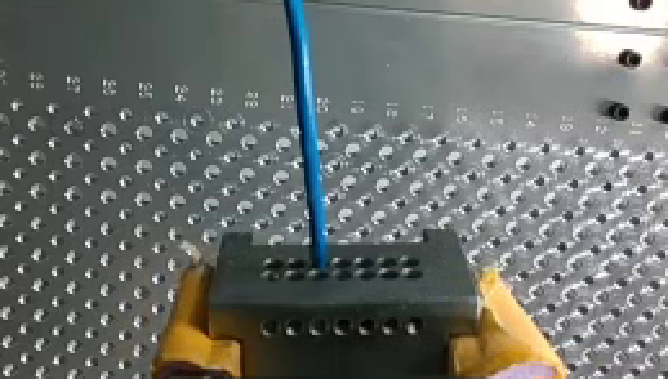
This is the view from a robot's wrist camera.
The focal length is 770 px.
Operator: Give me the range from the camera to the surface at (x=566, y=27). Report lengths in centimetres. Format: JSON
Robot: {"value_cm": 42.9}
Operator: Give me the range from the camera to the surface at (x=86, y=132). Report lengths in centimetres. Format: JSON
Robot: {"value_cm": 44.2}
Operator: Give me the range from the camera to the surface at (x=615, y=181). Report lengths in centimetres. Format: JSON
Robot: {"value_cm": 45.5}
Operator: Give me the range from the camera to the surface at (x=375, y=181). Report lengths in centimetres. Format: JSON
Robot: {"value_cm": 45.3}
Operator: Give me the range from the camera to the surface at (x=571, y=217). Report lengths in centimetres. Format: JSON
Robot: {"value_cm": 46.3}
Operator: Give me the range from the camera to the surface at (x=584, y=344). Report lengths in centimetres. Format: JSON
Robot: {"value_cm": 48.8}
